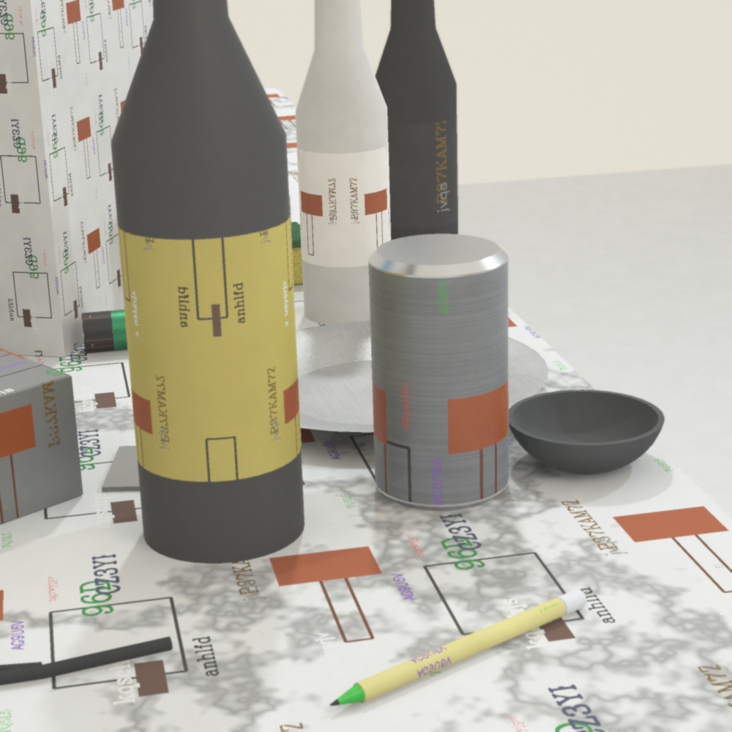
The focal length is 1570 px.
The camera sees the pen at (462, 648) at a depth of 24.2 inches.
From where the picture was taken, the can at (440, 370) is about 28.6 inches away.
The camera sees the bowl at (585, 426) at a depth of 32.7 inches.
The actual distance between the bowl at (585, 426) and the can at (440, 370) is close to 5.3 inches.
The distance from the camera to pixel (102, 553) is 28.4 inches.
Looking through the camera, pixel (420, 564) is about 27.6 inches away.
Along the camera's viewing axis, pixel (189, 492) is 27.5 inches out.
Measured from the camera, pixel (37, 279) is 38.6 inches away.
